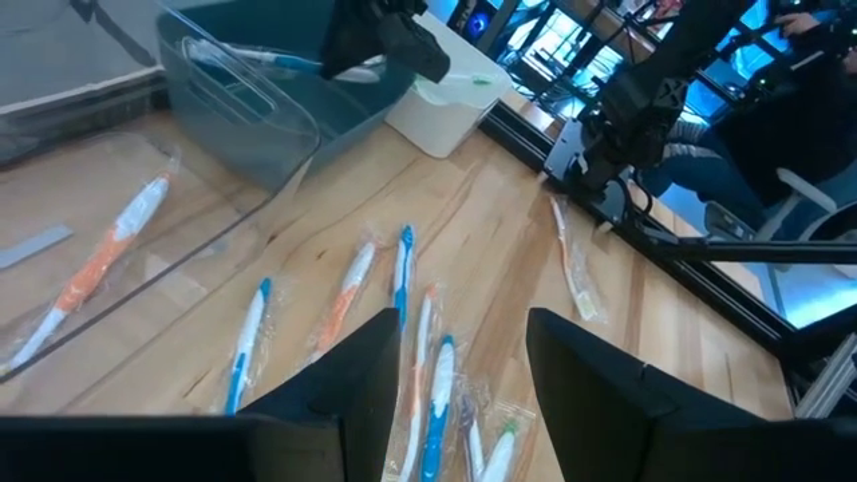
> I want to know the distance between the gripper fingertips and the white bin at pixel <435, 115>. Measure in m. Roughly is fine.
0.38 m
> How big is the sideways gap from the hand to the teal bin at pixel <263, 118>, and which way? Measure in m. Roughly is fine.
left: 0.12 m
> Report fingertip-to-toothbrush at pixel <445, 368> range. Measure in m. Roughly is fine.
0.23 m
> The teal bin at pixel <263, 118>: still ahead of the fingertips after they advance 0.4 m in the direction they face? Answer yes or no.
no
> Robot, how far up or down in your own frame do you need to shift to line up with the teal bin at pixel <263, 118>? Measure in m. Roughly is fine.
up: 0.04 m
